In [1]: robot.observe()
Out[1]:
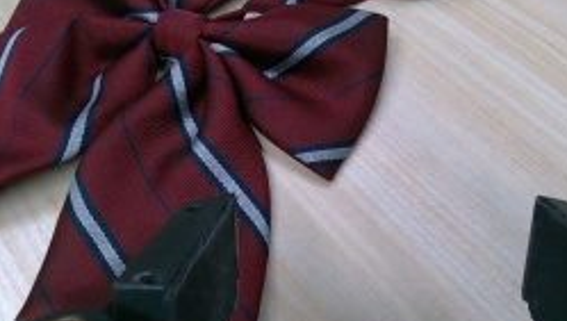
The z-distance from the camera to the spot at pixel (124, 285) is 2.6 inches.
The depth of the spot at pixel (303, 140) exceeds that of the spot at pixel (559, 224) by 2.7 inches.
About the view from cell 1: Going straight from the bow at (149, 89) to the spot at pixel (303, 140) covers 2.0 inches.
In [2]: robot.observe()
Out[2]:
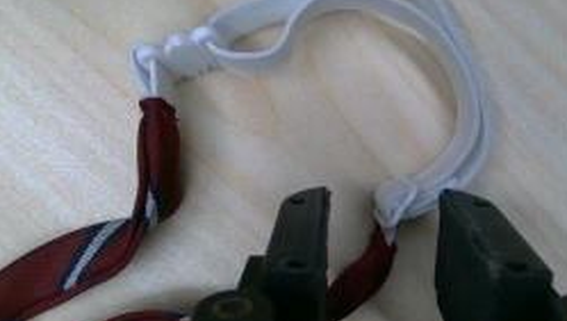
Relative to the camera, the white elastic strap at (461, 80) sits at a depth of 4.5 inches.
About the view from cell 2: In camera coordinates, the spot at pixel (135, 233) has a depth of 4.7 inches.
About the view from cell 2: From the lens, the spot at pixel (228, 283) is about 4.8 inches away.
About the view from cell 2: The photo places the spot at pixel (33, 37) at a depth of 4.9 inches.
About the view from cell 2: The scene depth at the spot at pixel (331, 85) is 4.7 inches.
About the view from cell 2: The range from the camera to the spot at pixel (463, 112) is 4.5 inches.
